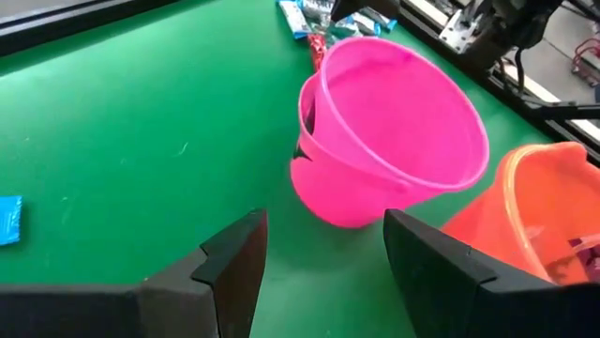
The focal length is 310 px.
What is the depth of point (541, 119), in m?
0.527
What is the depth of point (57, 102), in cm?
25.3
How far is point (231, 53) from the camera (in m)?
0.358
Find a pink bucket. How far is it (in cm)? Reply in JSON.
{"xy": [394, 131], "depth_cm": 31.9}
